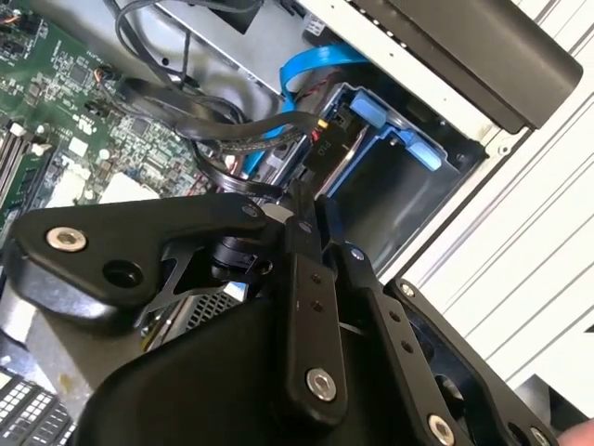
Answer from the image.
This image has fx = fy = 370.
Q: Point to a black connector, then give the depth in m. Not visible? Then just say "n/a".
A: (x=316, y=139), 0.168 m
